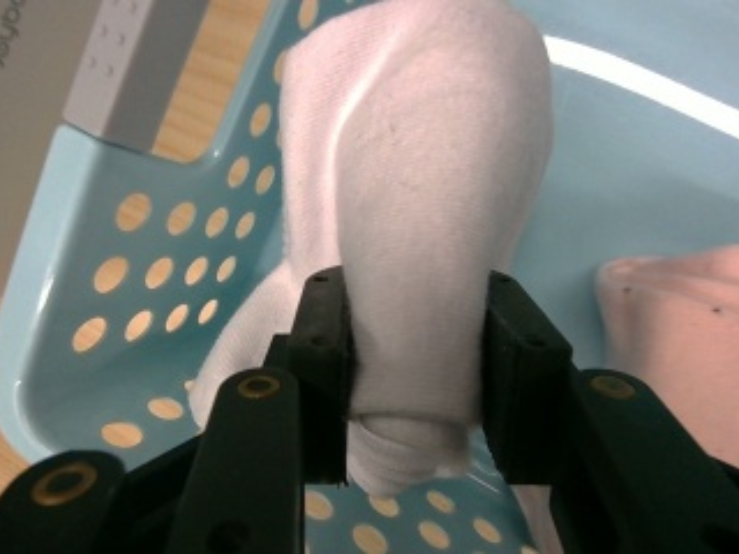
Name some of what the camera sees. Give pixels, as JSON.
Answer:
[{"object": "rolled white cotton sock", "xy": [419, 183]}]

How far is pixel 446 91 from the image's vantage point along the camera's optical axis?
79 mm

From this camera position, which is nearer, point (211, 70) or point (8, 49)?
point (8, 49)

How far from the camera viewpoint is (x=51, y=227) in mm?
97

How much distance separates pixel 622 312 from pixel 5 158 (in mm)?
174

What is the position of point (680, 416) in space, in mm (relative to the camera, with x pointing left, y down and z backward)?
(-64, 29, -103)

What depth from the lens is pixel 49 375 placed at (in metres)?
0.106

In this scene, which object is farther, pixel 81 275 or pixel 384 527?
pixel 384 527

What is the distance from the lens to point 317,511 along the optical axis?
0.118 meters

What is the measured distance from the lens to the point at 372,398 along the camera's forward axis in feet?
0.262

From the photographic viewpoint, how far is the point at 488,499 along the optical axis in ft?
0.516

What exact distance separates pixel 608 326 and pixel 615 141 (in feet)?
0.185

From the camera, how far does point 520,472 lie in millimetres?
76

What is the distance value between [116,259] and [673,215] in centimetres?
14.8

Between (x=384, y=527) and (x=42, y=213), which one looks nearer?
(x=42, y=213)

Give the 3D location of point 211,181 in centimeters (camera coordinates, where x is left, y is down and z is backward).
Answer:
(4.0, -2.4, -12.7)

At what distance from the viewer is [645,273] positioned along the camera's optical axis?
12.0cm
